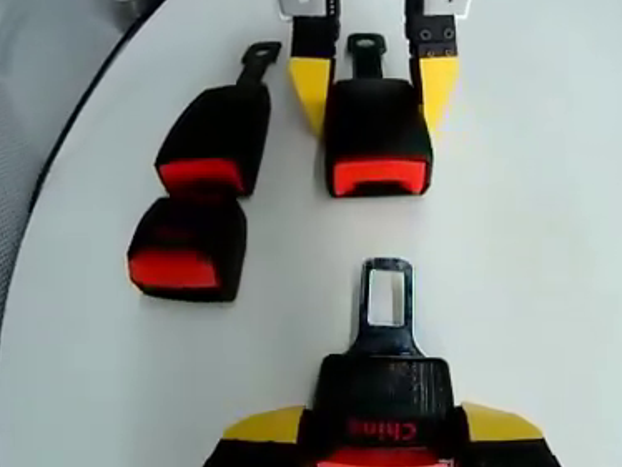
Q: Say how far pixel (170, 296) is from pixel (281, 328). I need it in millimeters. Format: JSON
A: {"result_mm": 57}
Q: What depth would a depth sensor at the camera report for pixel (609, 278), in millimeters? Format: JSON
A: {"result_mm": 143}
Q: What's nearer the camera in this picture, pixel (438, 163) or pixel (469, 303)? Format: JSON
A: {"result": "pixel (469, 303)"}
